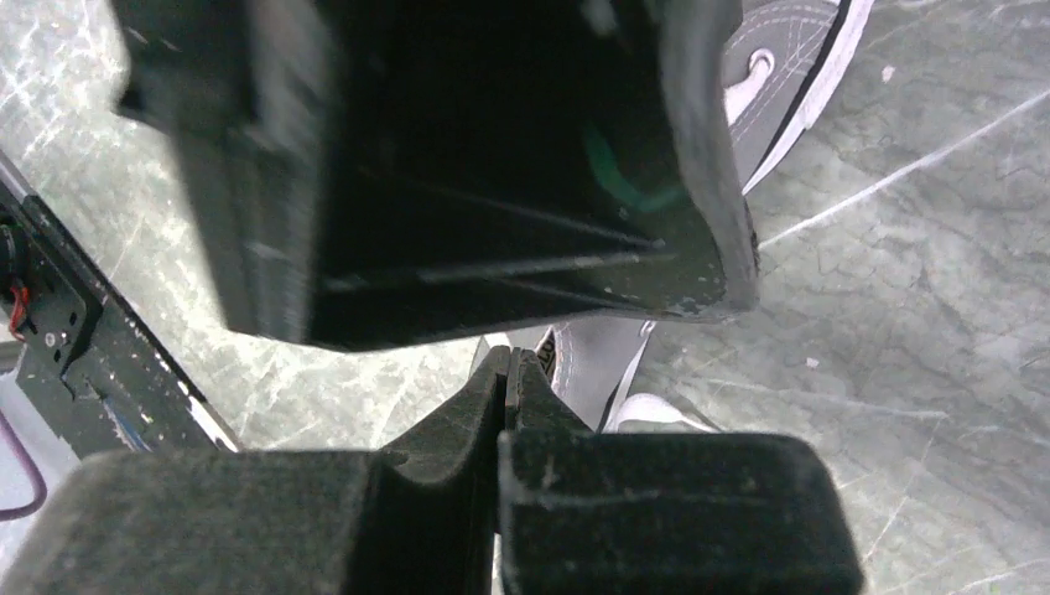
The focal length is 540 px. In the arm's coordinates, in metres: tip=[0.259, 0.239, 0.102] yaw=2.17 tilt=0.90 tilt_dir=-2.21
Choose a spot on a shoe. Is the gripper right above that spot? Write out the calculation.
Shoe: at (793, 42)
Going straight down, the gripper lands at: (544, 351)
Error right in the picture ≈ 0.073 m
Error up in the picture ≈ 0.096 m
Picture right, in the arm's axes = (cos(yaw), sin(yaw)) = (cos(2.17), sin(2.17)) = (-0.564, 0.826)
Picture up, in the arm's axes = (-sin(yaw), cos(yaw)) = (-0.826, -0.564)
Move = error right × picture right + error up × picture up = 0.073 × (-0.564, 0.826) + 0.096 × (-0.826, -0.564) = (-0.120, 0.006) m
New position = tip + move = (0.259, 0.239) + (-0.120, 0.006) = (0.139, 0.245) m
Distance to move = √((-0.120)² + 0.006²) = 0.120 m
Lined up (within 0.02 m)? 0.120 ≥ 0.02, so no
